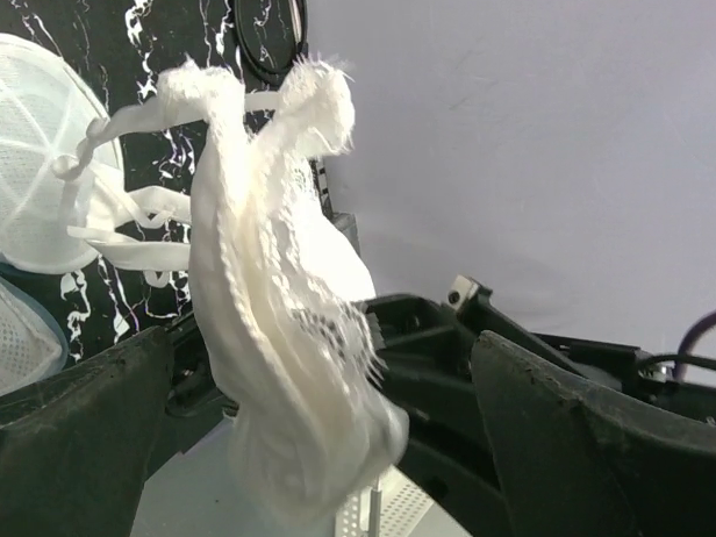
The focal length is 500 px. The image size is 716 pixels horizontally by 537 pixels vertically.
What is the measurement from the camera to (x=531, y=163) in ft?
2.01

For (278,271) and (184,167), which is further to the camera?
(184,167)

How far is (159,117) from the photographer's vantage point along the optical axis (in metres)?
0.14

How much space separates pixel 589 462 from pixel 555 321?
64.6cm

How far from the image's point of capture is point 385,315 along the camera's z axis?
0.671ft

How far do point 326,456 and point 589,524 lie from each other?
5.8 cm

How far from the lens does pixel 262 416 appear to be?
0.12m

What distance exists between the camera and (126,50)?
1.354 feet

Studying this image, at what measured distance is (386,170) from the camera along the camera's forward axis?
2.309 ft

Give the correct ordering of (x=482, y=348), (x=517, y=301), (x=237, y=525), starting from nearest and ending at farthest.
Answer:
1. (x=482, y=348)
2. (x=237, y=525)
3. (x=517, y=301)

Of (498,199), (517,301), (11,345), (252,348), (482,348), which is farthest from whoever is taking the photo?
(517,301)

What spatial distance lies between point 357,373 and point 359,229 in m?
0.66

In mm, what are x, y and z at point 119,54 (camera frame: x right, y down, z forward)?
(-199, -179, 407)

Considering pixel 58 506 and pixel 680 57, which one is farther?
pixel 680 57

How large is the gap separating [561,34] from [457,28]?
4.48 inches

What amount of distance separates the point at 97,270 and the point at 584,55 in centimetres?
52.7

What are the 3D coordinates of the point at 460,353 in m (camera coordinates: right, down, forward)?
(0.040, 0.034, 0.200)

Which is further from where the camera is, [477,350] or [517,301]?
[517,301]

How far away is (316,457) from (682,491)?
0.254 ft

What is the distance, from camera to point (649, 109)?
0.54m

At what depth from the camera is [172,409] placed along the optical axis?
476mm

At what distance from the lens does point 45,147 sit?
33.3cm

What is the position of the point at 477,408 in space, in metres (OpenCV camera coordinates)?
(0.039, 0.046, 0.167)
